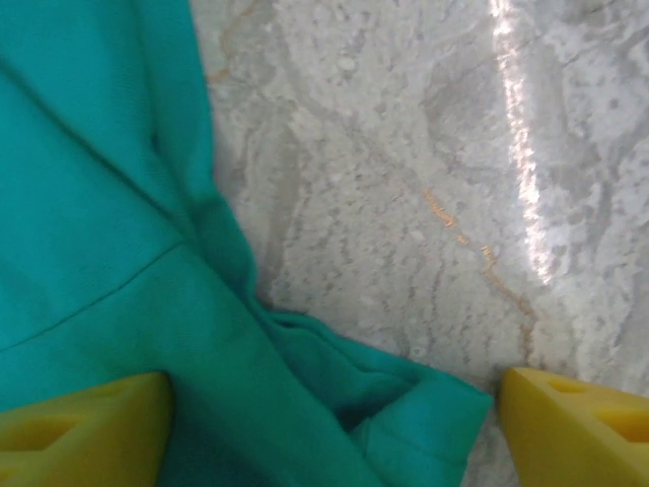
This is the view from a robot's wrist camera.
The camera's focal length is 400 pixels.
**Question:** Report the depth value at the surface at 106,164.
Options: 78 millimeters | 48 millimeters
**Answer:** 78 millimeters

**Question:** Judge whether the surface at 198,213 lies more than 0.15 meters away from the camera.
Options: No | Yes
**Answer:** No

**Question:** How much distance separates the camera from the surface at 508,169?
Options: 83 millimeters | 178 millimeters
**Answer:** 83 millimeters

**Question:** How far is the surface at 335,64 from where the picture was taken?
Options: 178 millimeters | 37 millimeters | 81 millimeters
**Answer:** 81 millimeters

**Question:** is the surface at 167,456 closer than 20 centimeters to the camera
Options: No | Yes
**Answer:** Yes

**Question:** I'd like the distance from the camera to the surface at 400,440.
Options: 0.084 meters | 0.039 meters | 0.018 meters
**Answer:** 0.084 meters

